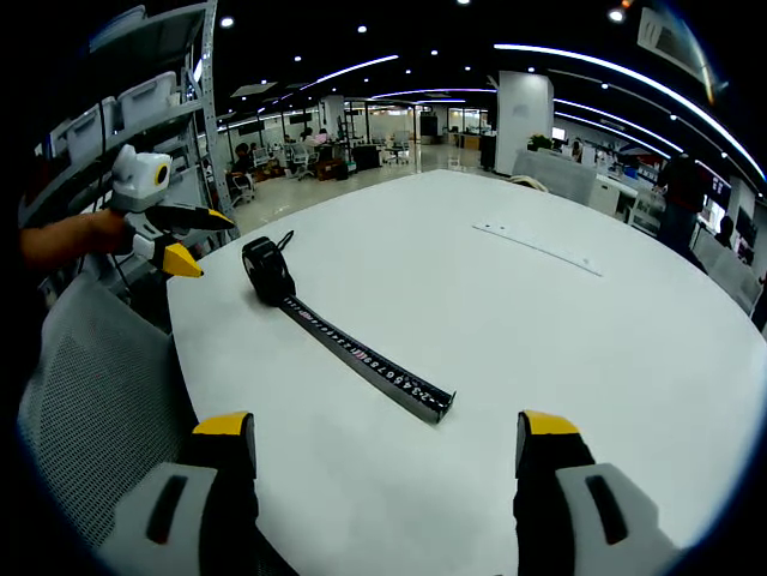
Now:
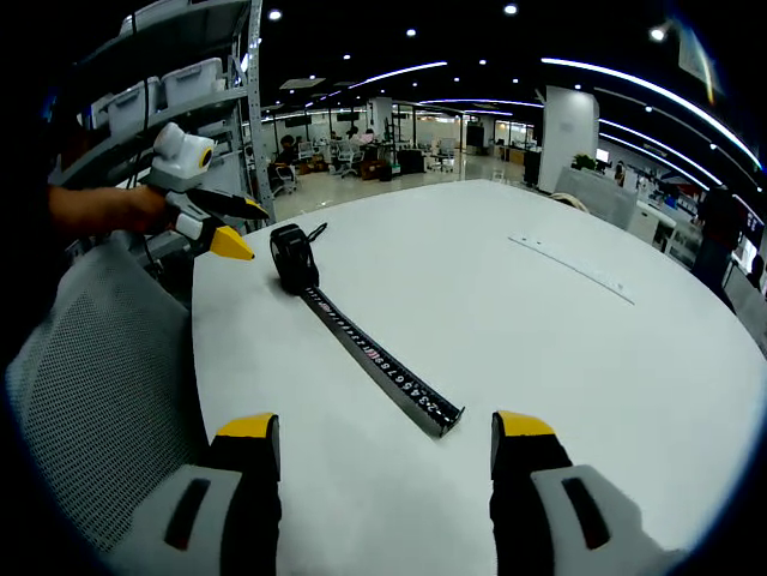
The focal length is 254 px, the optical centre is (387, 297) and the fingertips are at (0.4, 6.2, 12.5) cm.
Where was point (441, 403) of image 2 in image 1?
[433, 392]
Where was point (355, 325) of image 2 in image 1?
[338, 330]
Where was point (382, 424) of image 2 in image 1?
[374, 418]
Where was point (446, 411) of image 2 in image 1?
[439, 397]
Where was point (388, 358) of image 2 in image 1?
[376, 357]
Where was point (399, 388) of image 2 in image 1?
[391, 382]
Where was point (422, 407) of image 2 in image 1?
[415, 397]
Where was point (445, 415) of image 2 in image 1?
[439, 402]
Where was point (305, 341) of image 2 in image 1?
[288, 349]
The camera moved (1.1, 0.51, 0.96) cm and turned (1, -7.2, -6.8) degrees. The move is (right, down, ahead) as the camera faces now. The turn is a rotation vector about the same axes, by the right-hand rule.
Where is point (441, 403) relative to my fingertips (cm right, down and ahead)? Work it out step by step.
Same point in image 1: (433, 392)
Lens distortion: too large to triangulate
Estimated depth: about 18.8 cm
Right of the camera: about 4.3 cm
Down from the camera: about 8.5 cm
Offset = (right, down, depth) - fingertips = (4.3, 8.5, 18.8) - (0.4, 6.2, 12.5) = (3.9, 2.3, 6.3) cm
Is that point where the fingertips would close? no
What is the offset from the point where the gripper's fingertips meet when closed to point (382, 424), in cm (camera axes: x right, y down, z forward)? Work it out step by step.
Same point in image 1: (374, 418)
Lens distortion: too large to triangulate
Estimated depth: about 18.9 cm
Right of the camera: about -0.4 cm
Down from the camera: about 10.3 cm
Offset = (right, down, depth) - fingertips = (-0.4, 10.3, 18.9) - (0.4, 6.2, 12.5) = (-0.8, 4.1, 6.4) cm
Is that point where the fingertips would close? no
